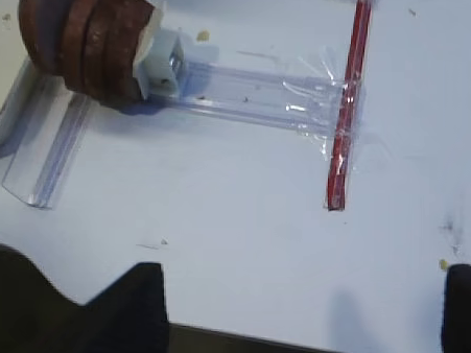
> Does the end effector need a leftward or rightward shift to align with the red strip?
(a) left (b) right
b
> How far ahead of the fingertips is the red strip, measured along the gripper's pointing direction?
(a) 28.8 centimetres (b) 18.3 centimetres (c) 11.6 centimetres
b
